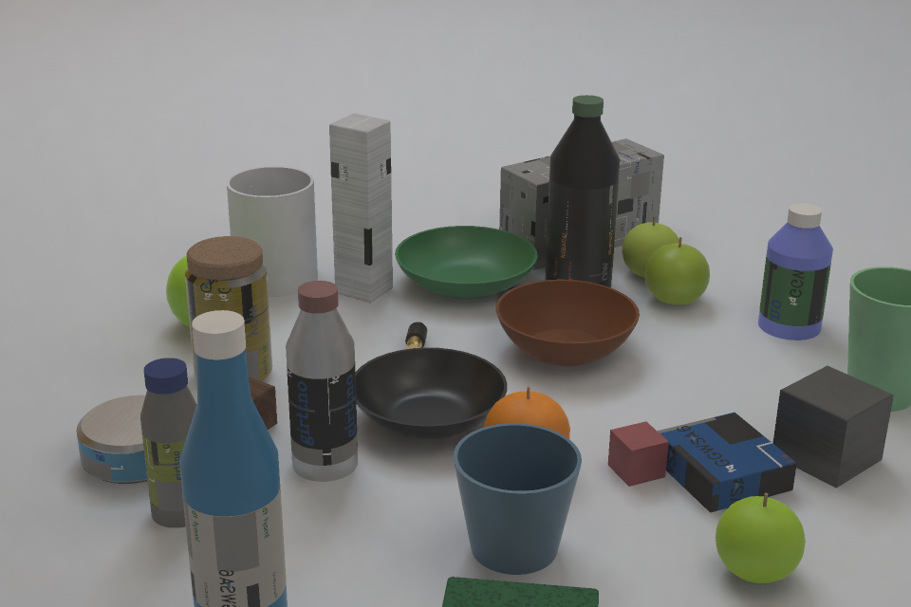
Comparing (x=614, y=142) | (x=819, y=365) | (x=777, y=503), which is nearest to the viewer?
(x=777, y=503)

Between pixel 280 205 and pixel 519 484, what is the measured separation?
1.460 ft

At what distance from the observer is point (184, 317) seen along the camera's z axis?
3.989ft

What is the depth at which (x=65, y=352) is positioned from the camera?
1207 millimetres

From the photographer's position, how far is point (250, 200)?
4.171 ft

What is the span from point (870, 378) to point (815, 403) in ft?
0.42

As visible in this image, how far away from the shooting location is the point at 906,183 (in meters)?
1.62

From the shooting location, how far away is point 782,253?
1211mm

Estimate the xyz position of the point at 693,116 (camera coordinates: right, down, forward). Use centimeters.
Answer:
(33.9, -26.7, 185.4)

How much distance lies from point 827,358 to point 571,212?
0.917 feet

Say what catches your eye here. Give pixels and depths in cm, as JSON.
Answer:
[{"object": "cube", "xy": [638, 453], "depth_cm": 100.7}, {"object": "plug", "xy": [416, 336], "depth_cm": 120.9}]

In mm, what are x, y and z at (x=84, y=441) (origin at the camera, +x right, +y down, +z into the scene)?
(-287, 107, 1010)

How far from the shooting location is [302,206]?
1.29m

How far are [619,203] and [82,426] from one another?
2.109ft

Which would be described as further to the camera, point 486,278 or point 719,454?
point 486,278

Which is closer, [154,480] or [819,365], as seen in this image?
[154,480]

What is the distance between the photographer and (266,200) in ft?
4.16

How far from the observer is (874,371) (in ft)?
3.63
